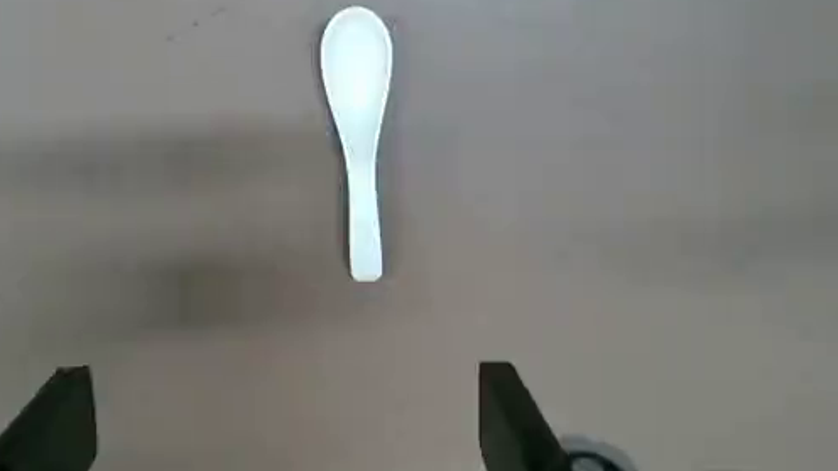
The side-to-side move that centers the gripper on the white spoon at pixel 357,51 is 0.9 inches to the right.
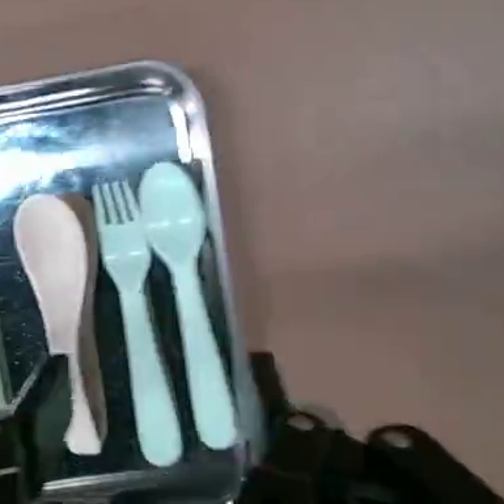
The side-to-side move that centers the gripper on the pale mint plastic fork at pixel 126,254 is 1.0 inches to the left.
